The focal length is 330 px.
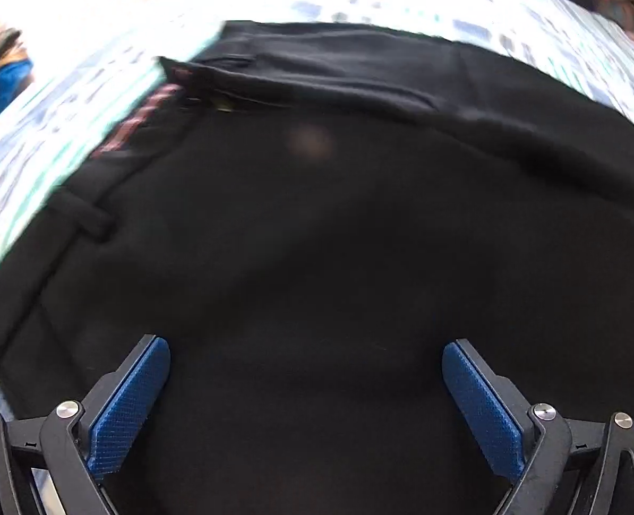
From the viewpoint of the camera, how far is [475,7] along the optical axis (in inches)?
15.18

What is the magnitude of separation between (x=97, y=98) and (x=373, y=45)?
0.248 meters

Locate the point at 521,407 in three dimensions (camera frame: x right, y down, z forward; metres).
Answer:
(0.054, 0.040, 0.068)

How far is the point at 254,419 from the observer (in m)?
0.098

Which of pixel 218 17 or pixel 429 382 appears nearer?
pixel 429 382

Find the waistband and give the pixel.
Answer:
(58, 241)

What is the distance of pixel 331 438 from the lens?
9.4cm

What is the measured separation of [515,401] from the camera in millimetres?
71

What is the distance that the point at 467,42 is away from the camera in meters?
0.280

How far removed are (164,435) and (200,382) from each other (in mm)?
24

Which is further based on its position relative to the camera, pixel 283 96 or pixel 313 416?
pixel 283 96

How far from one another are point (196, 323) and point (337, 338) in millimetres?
52

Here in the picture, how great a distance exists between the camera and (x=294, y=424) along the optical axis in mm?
97

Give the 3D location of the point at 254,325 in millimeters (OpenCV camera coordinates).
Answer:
(-22, 25, 115)

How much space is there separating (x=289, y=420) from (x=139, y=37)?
411 millimetres

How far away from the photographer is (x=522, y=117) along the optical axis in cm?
19.3

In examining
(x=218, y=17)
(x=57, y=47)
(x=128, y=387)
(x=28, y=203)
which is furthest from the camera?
(x=57, y=47)

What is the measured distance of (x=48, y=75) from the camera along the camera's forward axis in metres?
0.258
